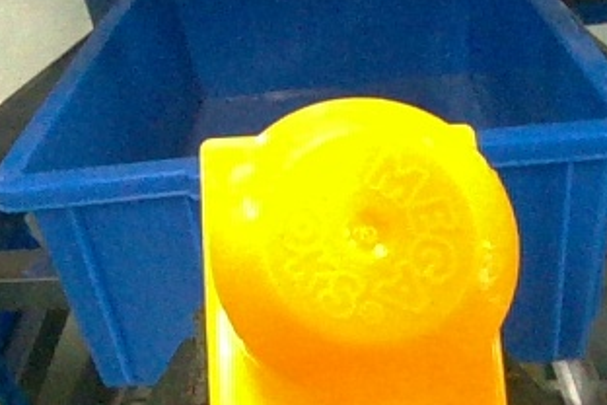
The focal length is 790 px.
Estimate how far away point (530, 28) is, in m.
0.57
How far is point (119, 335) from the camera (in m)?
0.49
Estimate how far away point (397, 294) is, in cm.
6.8
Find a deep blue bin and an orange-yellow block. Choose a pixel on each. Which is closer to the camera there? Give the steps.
Deep blue bin: pixel (111, 275), depth ≈ 46.7 cm
Orange-yellow block: pixel (364, 236), depth ≈ 6.8 cm
Comparison: 6.8 < 46.7
Answer: orange-yellow block
